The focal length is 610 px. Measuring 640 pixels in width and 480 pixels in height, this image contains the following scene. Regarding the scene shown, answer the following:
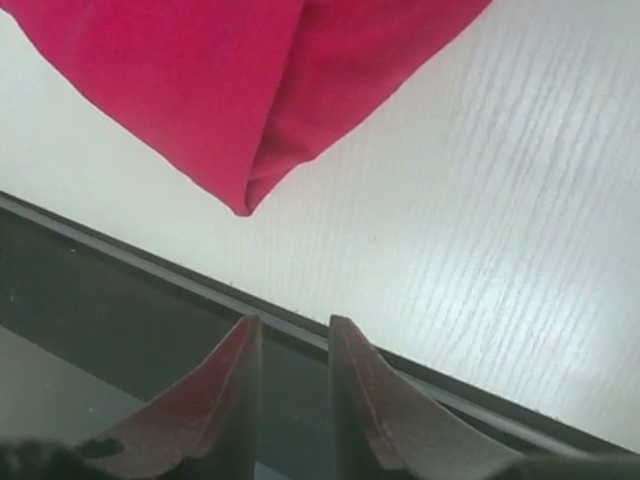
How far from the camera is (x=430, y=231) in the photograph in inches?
12.22

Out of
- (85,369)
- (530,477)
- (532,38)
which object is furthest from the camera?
(85,369)

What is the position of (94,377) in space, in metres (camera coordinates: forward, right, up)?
(0.493, -0.187, -0.116)

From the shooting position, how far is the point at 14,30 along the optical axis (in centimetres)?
34.7

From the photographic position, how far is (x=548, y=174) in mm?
274

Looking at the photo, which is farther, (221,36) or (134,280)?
(134,280)

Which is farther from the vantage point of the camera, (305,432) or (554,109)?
(305,432)

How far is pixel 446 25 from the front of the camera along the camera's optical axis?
25.7 cm

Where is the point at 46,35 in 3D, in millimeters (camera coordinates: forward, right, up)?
(295, -136, 102)

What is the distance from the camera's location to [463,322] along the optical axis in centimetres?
32.9

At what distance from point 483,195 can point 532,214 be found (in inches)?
0.93

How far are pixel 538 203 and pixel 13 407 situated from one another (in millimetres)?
550

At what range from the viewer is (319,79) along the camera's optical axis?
282mm

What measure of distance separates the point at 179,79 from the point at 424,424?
0.769 ft

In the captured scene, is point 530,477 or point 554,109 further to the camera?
point 554,109

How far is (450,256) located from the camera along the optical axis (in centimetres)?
31.2

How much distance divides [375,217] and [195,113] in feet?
0.35

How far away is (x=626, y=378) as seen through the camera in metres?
0.30

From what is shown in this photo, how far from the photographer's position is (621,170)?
260mm

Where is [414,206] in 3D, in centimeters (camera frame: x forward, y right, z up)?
(30.7, 4.9, 1.6)

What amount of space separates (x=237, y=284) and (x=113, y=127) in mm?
122

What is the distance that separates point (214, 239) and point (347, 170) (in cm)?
10.5

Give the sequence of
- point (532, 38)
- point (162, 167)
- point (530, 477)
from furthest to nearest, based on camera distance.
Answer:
point (162, 167) > point (532, 38) > point (530, 477)
